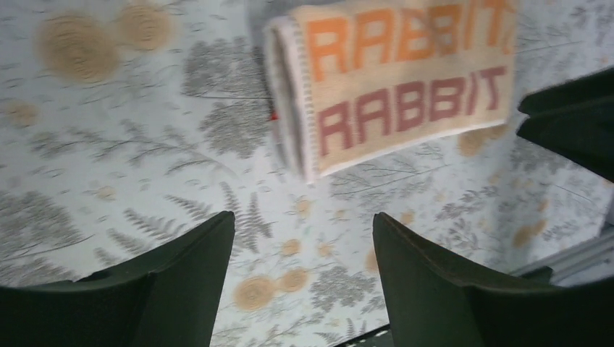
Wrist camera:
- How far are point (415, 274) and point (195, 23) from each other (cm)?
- 20.5 cm
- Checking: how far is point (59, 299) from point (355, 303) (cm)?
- 35.8 cm
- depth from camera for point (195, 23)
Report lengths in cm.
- 20.7 cm
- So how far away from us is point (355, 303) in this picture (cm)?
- 36.5 cm
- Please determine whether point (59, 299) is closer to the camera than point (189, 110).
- Yes
